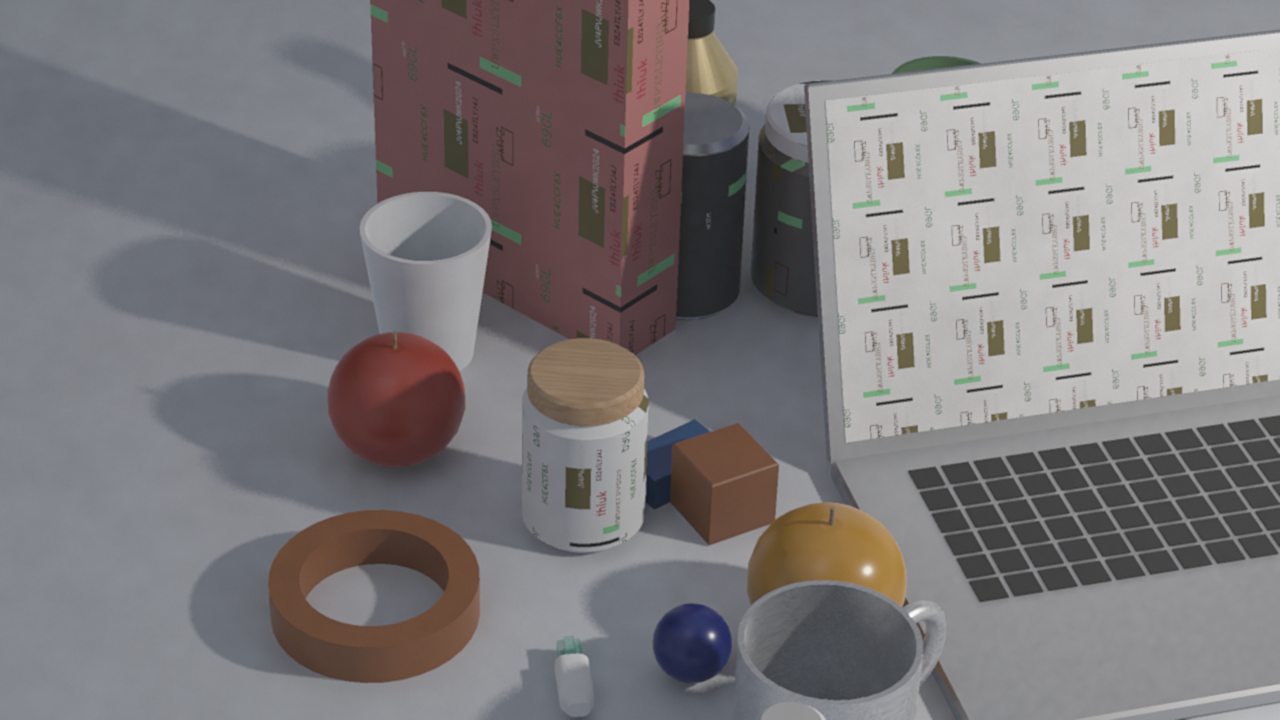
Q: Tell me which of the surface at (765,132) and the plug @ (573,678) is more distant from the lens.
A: The surface at (765,132).
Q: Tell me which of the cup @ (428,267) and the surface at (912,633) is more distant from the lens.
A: The cup @ (428,267).
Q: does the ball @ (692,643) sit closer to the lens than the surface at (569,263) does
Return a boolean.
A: True
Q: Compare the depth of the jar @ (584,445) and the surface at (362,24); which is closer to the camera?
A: The jar @ (584,445).
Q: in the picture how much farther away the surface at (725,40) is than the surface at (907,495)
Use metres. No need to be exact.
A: Around 0.4 meters.
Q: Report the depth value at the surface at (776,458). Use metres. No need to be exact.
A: Around 1.5 meters.
